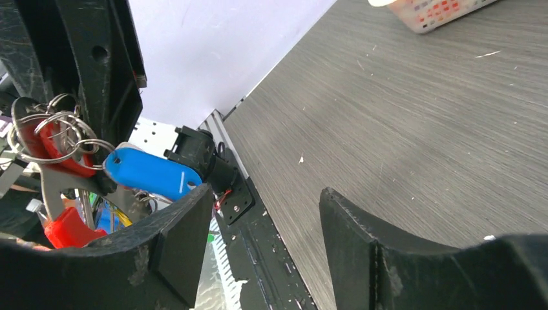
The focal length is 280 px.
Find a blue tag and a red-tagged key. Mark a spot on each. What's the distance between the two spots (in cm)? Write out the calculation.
Blue tag: at (141, 171), depth ≈ 13.1 cm
Red-tagged key: at (52, 128), depth ≈ 14.1 cm
Gap across the image ≈ 5.5 cm
Depth gap = 14.1 - 13.1 = 1.0 cm
Straight-line distance = sqrt(gap across the image^2 + depth gap^2) = sqrt(5.5^2 + 1.0^2) = 5.6 cm
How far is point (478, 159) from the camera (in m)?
0.301
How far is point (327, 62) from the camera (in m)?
0.576
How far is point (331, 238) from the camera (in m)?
0.120
